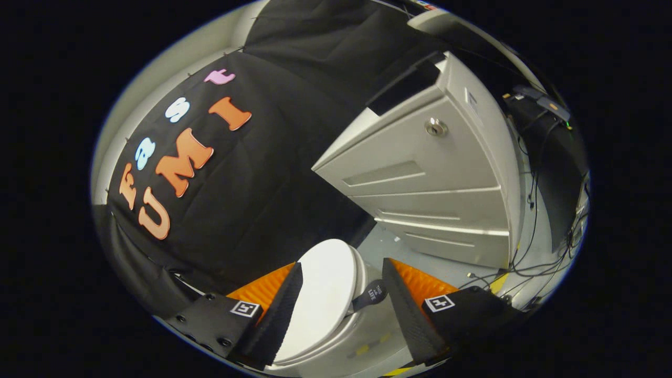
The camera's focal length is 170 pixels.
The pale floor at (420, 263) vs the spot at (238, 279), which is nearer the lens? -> pale floor at (420, 263)
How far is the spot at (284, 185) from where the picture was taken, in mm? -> 958
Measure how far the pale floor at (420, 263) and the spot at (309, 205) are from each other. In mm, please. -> 712
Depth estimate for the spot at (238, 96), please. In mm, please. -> 790
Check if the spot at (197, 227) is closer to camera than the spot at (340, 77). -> yep
